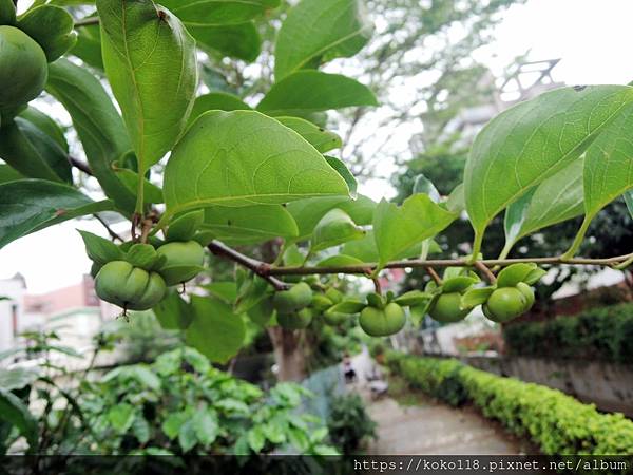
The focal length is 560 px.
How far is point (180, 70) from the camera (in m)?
0.250
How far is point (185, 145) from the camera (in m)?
0.281
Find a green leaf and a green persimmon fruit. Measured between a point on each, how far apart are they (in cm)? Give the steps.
Green leaf: at (244, 164), depth ≈ 26.9 cm
Green persimmon fruit: at (129, 286), depth ≈ 29.1 cm
Gap in the image plane ≈ 8.7 cm
Depth gap = 29.1 - 26.9 = 2.2 cm
Distance = √(gap in the image plane² + depth gap²) = √(8.7² + 2.2²) = 9.0 cm
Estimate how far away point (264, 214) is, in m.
0.355
